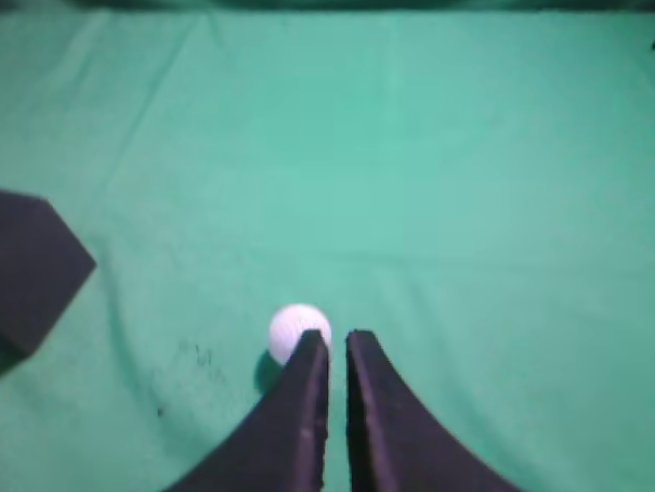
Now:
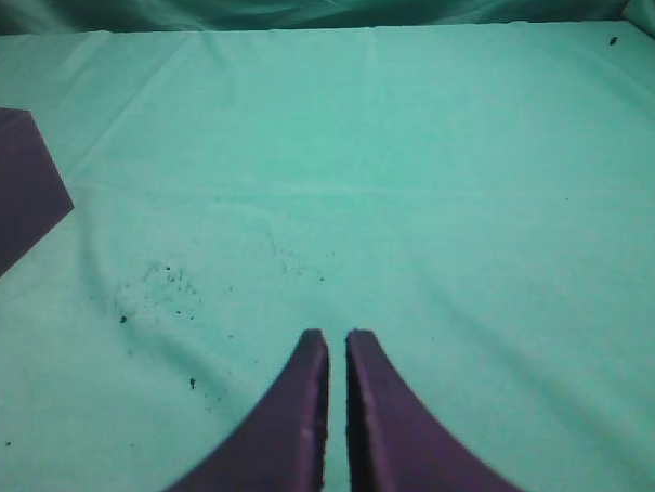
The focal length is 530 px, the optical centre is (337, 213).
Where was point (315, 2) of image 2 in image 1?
out of view
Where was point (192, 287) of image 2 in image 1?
[221, 374]
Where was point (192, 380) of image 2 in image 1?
hidden
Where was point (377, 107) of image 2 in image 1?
[397, 134]
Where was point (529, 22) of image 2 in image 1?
[562, 10]
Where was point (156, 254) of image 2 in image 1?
[183, 328]
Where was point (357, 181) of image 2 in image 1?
[378, 238]
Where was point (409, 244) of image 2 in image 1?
[431, 326]
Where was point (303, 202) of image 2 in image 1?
[325, 264]
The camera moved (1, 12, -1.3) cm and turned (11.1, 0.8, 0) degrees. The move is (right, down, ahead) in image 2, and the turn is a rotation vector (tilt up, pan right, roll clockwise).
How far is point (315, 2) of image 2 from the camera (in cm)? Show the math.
Match in image 1: out of view, so can't triangulate
Depth by eye ~ 67.6 cm
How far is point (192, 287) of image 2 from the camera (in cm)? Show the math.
Match in image 1: (221, 374)
Lens distortion: small
Without the rotation = (221, 374) rotated by (-11.1, -0.8, 0) degrees = (203, 496)
Shift in y = 496 - 287 = 209 px
Pixels from centre = 496 - 213 = 283 px
Depth = (focal length * move down - pixels from centre * move ahead) / shift = (530 * 12 - 283 * (-1.3)) / 209 = (6360 - (-367.9)) / 209 = 6727.9 / 209 = 32.2 cm
